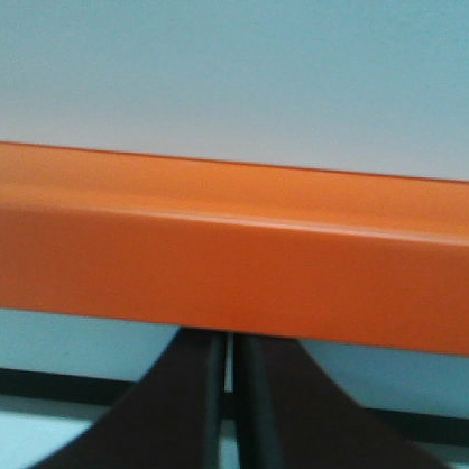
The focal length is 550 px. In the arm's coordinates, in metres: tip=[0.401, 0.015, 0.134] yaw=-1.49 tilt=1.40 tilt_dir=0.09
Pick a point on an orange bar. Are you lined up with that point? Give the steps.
Orange bar: at (386, 261)
Where the gripper would land if lowered vertically: (231, 328)
Gap right in the image ≈ 0.024 m
Gap up in the image ≈ -0.019 m (measured in the arm's xy plane; from this camera angle, the point appears above the landing spot)
Image right, in the arm's axes = (cos(yaw), sin(yaw)) = (cos(-1.49), sin(-1.49)) = (0.081, -0.997)
Image up, in the arm's axes = (-sin(yaw), cos(yaw)) = (0.997, 0.081)
Move = gap right × image right + gap up × image up = 0.024 × (0.081, -0.997) + (-0.019) × (0.997, 0.081) = (-0.017, -0.025) m
Target = tip + move = (0.401, 0.015) + (-0.017, -0.025) = (0.384, -0.010) m
Length of the move = √((-0.017)² + (-0.025)²) = 0.030 m
Lined up (within 0.02 m)? 0.030 ≥ 0.02, so no
